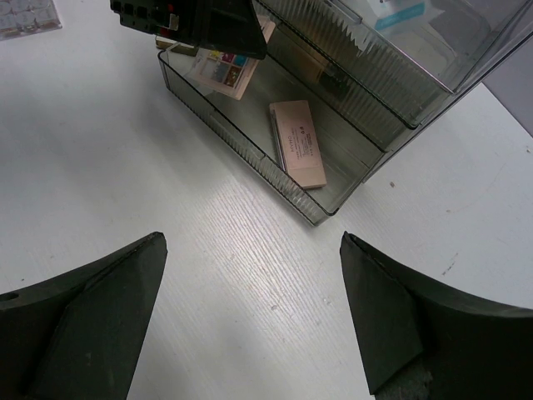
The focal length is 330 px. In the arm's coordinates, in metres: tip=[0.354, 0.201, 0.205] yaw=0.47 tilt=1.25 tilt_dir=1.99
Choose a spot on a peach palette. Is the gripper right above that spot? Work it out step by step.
Peach palette: pixel (297, 143)
Spot straight below the gripper: (232, 286)
Gap right in the image ~ 0.064 m
Gap up in the image ~ 0.153 m
Image right, in the arm's axes = (cos(yaw), sin(yaw)) = (cos(0.47), sin(0.47)) = (0.892, 0.453)
Image up, in the arm's axes = (-sin(yaw), cos(yaw)) = (-0.453, 0.892)
Move = gap right * image right + gap up * image up = 0.064 * (0.892, 0.453) + 0.153 * (-0.453, 0.892) = (-0.012, 0.165) m
Target = tip + move = (0.354, 0.201) + (-0.012, 0.165) = (0.342, 0.366) m
Distance to move = sqrt((-0.012)**2 + 0.165**2) = 0.165 m
Lined up (within 0.02 m)? 0.165 >= 0.02, so no
